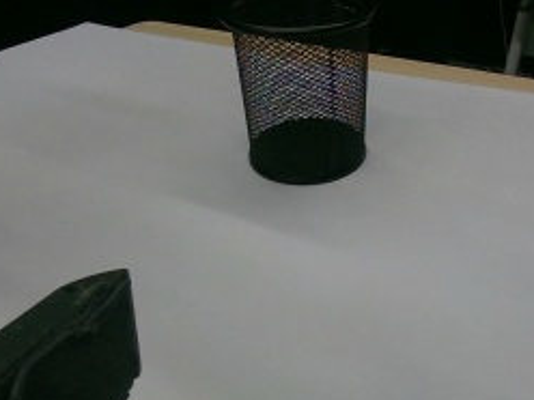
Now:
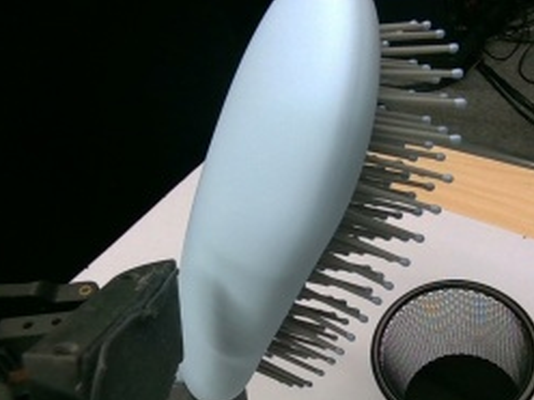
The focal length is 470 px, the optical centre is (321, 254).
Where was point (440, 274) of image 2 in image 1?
hidden
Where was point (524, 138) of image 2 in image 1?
hidden
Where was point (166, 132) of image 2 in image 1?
hidden
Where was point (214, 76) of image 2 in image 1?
hidden
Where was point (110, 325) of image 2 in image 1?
on the gripper
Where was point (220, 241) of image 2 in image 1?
out of view
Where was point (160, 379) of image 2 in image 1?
on the gripper
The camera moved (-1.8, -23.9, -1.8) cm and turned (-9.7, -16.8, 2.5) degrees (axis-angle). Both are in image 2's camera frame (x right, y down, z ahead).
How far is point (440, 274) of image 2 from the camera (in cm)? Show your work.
Same point in image 1: hidden, so can't triangulate
Depth by eye ≈ 40.2 cm
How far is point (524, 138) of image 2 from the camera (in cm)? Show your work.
Same point in image 1: hidden, so can't triangulate
Depth by eye ≈ 139.2 cm
